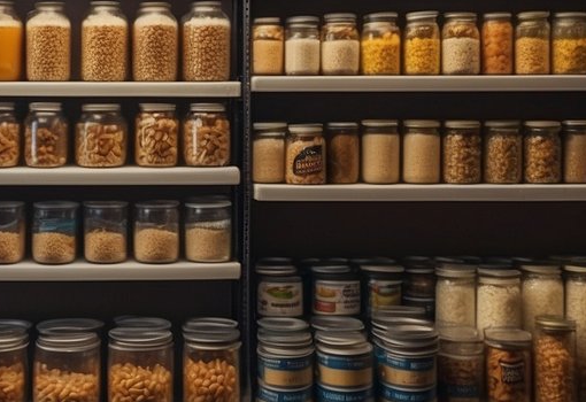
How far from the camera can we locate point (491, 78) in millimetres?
1923

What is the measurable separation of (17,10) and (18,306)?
35.1 inches

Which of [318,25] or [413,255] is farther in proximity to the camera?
[413,255]

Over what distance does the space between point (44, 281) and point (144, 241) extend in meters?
0.50

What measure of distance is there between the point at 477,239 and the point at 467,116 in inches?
14.9

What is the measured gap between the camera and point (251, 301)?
6.67 feet

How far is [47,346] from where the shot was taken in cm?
186

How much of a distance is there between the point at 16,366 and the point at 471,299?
1.22 m

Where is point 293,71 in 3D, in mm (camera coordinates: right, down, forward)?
(-1, -339, 1891)

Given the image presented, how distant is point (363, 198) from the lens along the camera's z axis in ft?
6.35

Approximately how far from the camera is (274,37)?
1877 mm

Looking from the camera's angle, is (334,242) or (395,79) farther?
(334,242)

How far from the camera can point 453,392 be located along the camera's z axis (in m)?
2.00

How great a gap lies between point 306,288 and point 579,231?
2.90 feet

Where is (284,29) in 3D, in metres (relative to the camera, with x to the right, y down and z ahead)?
(-0.02, -0.46, 1.92)

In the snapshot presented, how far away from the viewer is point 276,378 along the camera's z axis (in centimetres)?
190

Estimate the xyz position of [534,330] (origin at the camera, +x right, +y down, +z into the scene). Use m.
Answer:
(0.61, 0.32, 2.05)

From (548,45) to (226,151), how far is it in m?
0.90

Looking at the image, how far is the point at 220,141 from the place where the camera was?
188cm

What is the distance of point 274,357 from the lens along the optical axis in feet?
6.22

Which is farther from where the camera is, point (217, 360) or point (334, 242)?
point (334, 242)
